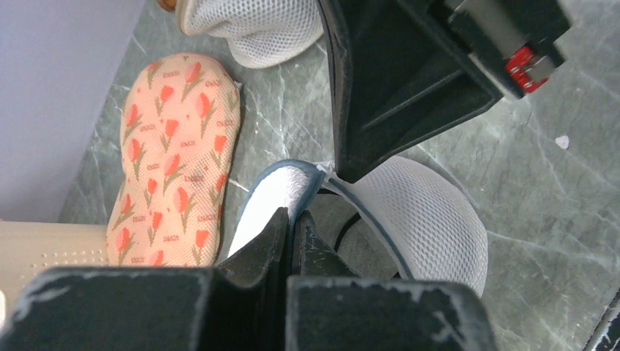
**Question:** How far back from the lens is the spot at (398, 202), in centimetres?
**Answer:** 18.2

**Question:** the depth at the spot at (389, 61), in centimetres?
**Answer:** 11.6

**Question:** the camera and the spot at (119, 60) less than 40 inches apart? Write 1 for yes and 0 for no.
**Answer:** 1

